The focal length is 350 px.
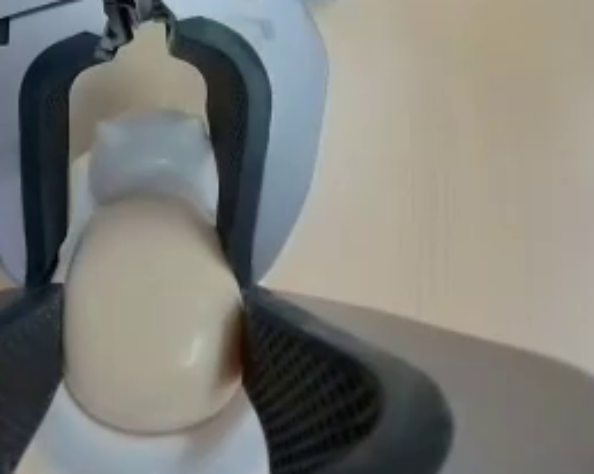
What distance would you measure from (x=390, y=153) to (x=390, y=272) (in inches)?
3.23

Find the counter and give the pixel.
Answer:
(503, 125)

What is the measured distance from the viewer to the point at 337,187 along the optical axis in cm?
23.7

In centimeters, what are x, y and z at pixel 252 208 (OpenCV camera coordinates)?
(-1.6, -1.0, 13.2)

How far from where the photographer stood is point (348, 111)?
256 millimetres

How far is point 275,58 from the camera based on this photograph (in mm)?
112

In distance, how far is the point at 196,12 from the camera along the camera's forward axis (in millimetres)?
95

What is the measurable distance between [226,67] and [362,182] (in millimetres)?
150

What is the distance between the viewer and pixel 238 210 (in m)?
0.130

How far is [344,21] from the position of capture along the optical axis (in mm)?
276

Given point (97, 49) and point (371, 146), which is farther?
point (371, 146)

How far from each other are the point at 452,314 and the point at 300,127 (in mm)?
175

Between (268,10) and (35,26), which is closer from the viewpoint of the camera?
(35,26)

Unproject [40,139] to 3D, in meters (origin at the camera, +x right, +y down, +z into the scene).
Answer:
(-0.084, -0.029, 0.092)

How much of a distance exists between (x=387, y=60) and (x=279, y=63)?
0.666 feet

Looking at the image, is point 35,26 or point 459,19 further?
point 459,19

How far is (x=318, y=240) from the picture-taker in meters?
0.226

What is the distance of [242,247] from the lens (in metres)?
0.137
